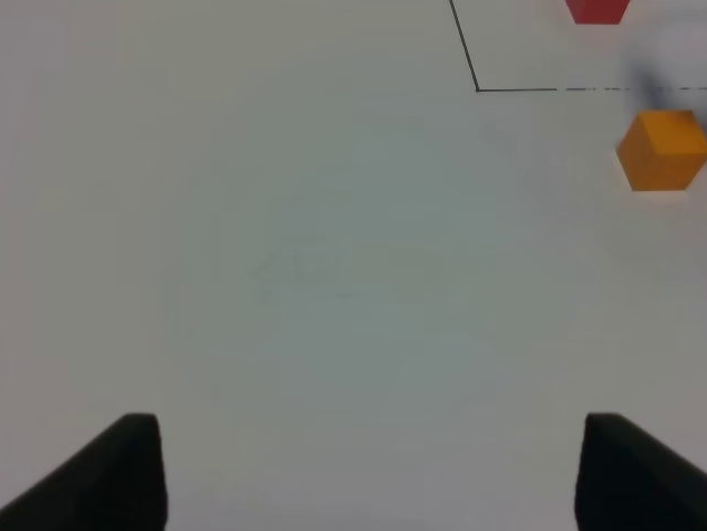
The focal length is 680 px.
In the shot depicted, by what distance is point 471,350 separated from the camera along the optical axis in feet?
1.277

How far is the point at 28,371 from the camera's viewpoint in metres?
0.361

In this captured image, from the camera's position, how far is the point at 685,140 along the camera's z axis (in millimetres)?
462

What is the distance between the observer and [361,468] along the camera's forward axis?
341 mm

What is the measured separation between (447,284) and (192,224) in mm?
166

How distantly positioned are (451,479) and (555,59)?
384mm

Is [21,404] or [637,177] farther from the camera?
[637,177]

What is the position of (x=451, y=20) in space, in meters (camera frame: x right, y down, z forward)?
(0.086, -0.214, 0.597)

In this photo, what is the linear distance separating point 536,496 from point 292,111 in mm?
320

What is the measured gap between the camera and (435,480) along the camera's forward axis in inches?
13.39

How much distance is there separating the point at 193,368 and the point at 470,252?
7.38 inches

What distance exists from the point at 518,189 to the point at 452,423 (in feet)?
0.624

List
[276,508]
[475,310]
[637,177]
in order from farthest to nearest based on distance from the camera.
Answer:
[637,177], [475,310], [276,508]

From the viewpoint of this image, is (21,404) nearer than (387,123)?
Yes

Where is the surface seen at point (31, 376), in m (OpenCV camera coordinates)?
(-0.169, 0.058, 0.360)

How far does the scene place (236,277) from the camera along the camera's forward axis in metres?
0.411

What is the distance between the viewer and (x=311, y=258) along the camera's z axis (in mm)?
425

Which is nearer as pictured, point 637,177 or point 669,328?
point 669,328

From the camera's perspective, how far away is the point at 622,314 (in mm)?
413

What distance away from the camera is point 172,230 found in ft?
1.415

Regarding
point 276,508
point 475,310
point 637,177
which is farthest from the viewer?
point 637,177

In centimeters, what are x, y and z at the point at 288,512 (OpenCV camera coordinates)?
(-3.1, 11.8, 32.5)

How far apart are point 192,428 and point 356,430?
0.084m
